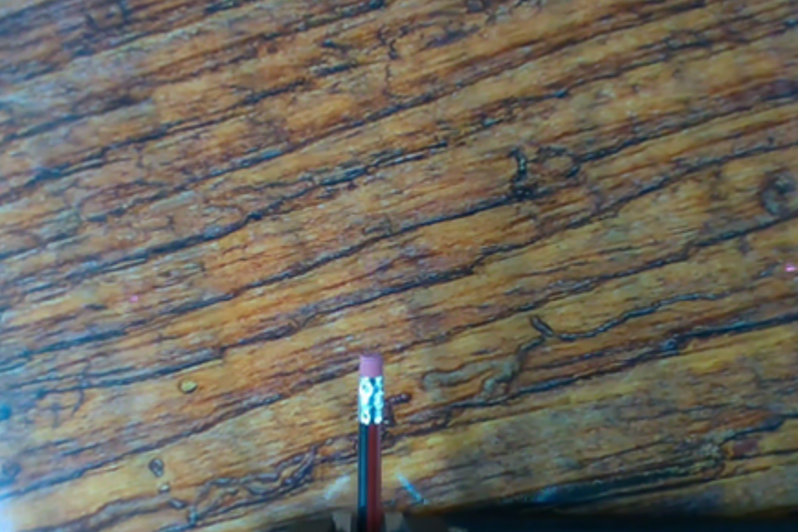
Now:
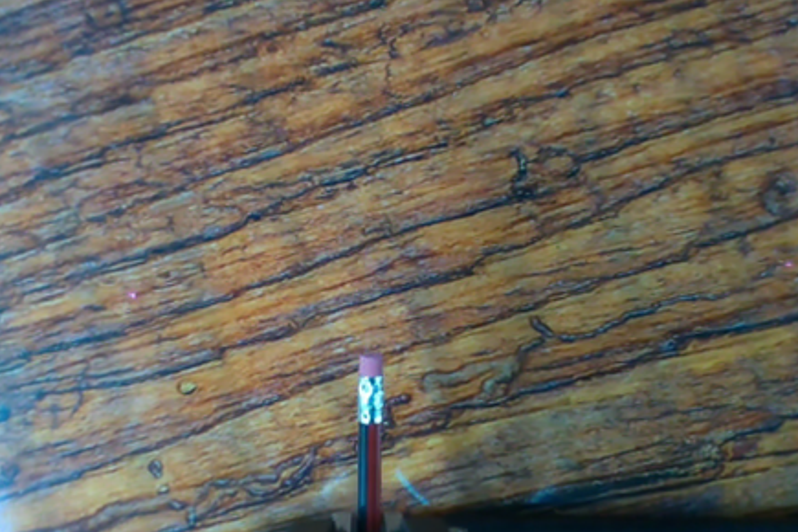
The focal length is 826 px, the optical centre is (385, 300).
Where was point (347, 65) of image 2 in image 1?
[347, 65]
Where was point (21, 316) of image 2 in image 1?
[22, 315]
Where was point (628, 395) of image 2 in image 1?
[628, 394]
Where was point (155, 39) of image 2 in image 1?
[155, 40]
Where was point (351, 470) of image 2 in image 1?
[351, 469]
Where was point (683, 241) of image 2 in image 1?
[682, 240]
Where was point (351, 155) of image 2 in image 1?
[351, 154]
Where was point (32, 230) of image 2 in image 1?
[32, 229]
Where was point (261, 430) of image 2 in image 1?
[261, 428]
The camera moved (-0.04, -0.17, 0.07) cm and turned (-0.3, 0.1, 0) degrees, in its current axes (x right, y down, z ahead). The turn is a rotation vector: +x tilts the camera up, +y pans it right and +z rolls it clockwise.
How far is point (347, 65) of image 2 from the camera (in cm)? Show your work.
Match in image 1: (347, 65)
Lens distortion: small
Without the rotation = (347, 65) rotated by (0.3, -0.1, 0) degrees = (345, 60)
Parallax in y = 60 - 65 = -5 px, too small to triangulate
Depth by eye ~ 30.8 cm
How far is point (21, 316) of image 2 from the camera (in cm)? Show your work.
Match in image 1: (22, 315)
Lens distortion: small
Without the rotation = (22, 315) rotated by (0.3, -0.1, 0) degrees = (20, 311)
Parallax in y = 311 - 316 = -5 px, too small to triangulate
Depth by eye ~ 31.2 cm
